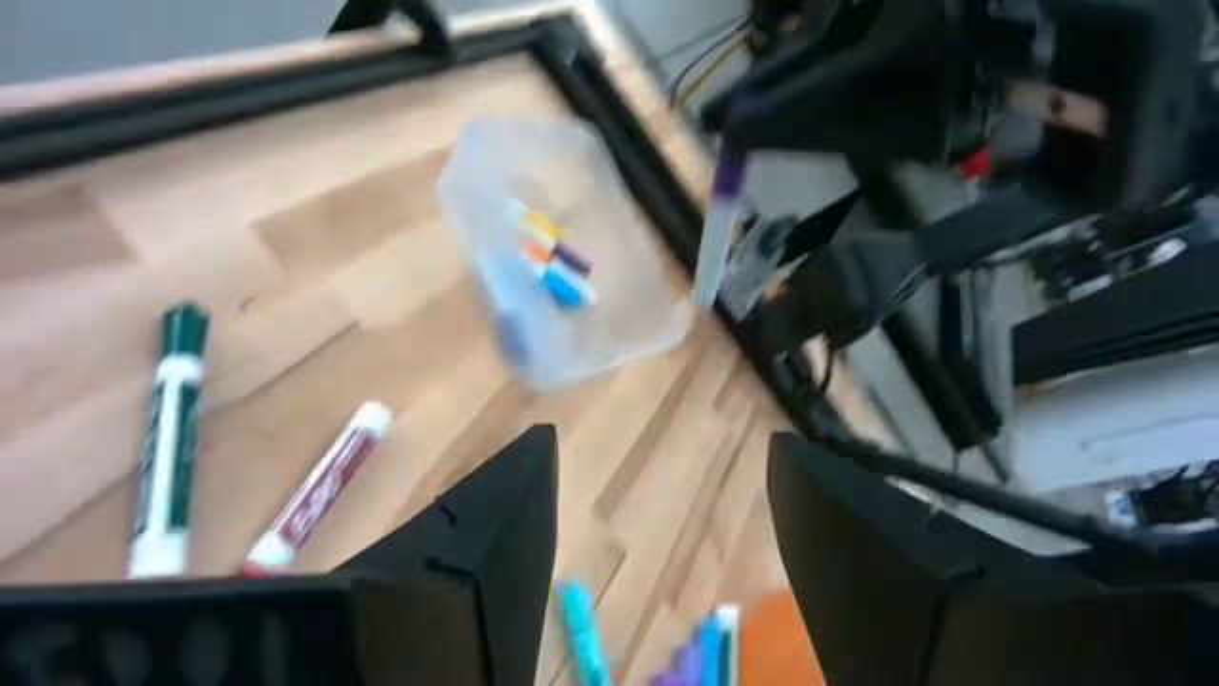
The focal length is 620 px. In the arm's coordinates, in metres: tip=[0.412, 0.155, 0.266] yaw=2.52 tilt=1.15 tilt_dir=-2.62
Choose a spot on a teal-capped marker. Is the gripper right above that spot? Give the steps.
Teal-capped marker: at (172, 439)
Spot straight below the gripper: (237, 652)
Offset right in the picture ≈ -0.058 m
Offset up in the picture ≈ 0.072 m
Picture right, in the arm's axes = (cos(yaw), sin(yaw)) = (cos(2.52), sin(2.52)) = (-0.813, 0.582)
Picture up, in the arm's axes = (-sin(yaw), cos(yaw)) = (-0.582, -0.813)
Move = offset right × picture right + offset up × picture up = -0.058 × (-0.813, 0.582) + 0.072 × (-0.582, -0.813) = (0.005, -0.092) m
Goal = tip + move = (0.412, 0.155) + (0.005, -0.092) = (0.417, 0.063) m
Distance to move = √(0.005² + (-0.092)²) = 0.092 m
Lined up (within 0.02 m)? 0.092 ≥ 0.02, so no
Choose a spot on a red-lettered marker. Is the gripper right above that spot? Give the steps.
Red-lettered marker: at (273, 553)
Spot straight below the gripper: (237, 652)
Offset right in the picture ≈ -0.003 m
Offset up in the picture ≈ 0.037 m
Picture right, in the arm's axes = (cos(yaw), sin(yaw)) = (cos(2.52), sin(2.52)) = (-0.813, 0.582)
Picture up, in the arm's axes = (-sin(yaw), cos(yaw)) = (-0.582, -0.813)
Move = offset right × picture right + offset up × picture up = -0.003 × (-0.813, 0.582) + 0.037 × (-0.582, -0.813) = (-0.019, -0.032) m
Goal = tip + move = (0.412, 0.155) + (-0.019, -0.032) = (0.393, 0.123) m
Distance to move = √((-0.019)² + (-0.032)²) = 0.037 m
Lined up (within 0.02 m)? 0.037 ≥ 0.02, so no
